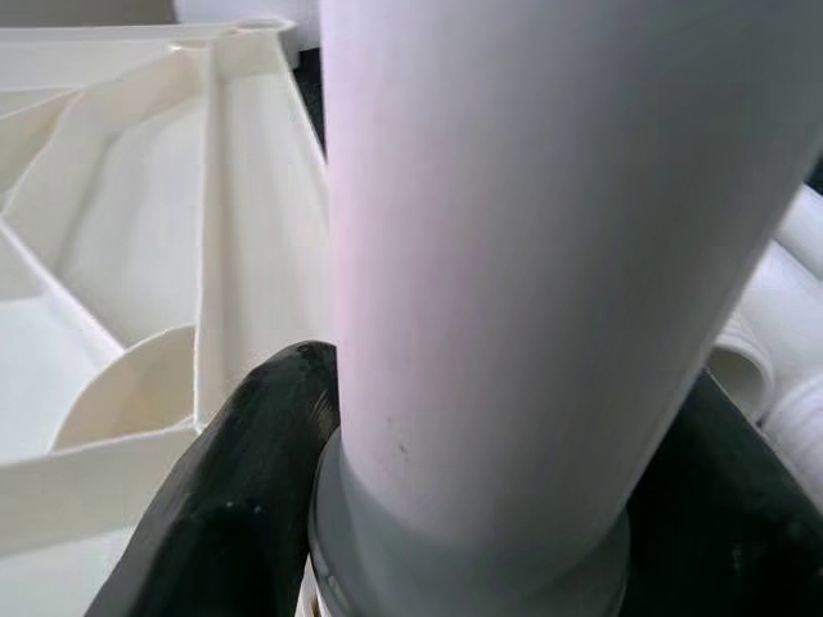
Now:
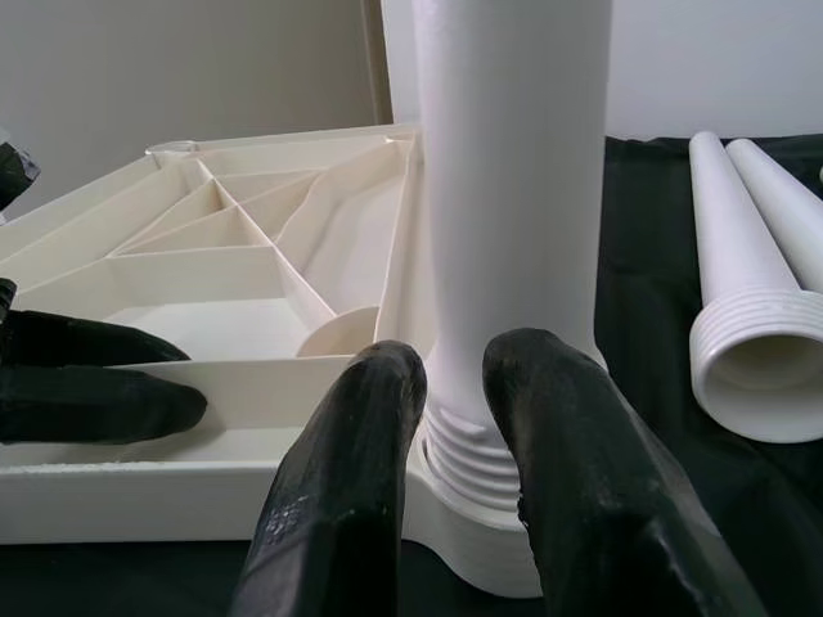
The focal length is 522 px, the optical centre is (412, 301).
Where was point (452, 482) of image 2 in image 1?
out of view
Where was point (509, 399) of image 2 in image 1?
on the gripper
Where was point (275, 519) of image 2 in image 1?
on the gripper
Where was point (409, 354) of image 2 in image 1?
on the gripper
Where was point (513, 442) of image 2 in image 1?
on the gripper
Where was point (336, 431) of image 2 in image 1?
on the gripper
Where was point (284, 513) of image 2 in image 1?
on the gripper
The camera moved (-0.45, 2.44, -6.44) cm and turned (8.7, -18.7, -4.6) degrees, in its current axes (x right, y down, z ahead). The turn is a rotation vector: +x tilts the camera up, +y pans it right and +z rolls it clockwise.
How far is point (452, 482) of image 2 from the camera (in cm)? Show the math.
Match in image 1: out of view, so can't triangulate
Depth by eye ≈ 12.6 cm
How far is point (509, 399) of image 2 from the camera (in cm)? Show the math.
Match in image 1: it moves with the camera, so can't triangulate
Depth by eye ≈ 8.6 cm
